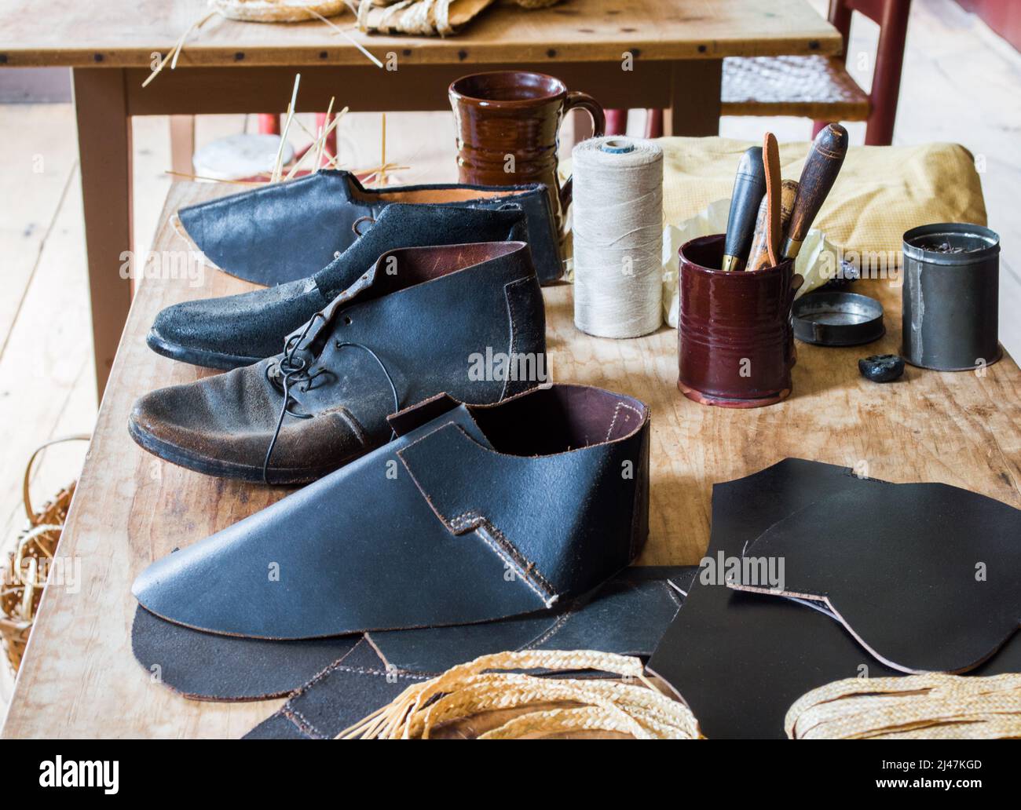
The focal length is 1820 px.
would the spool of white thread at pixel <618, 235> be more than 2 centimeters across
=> yes
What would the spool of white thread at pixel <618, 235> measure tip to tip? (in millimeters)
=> 119 millimeters
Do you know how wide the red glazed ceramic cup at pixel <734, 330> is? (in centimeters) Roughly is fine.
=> 6 centimeters
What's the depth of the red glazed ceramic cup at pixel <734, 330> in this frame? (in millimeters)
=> 1003 millimeters
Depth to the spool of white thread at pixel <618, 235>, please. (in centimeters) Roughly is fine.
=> 108 centimeters
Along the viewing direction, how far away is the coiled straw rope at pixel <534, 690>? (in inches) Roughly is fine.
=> 31 inches
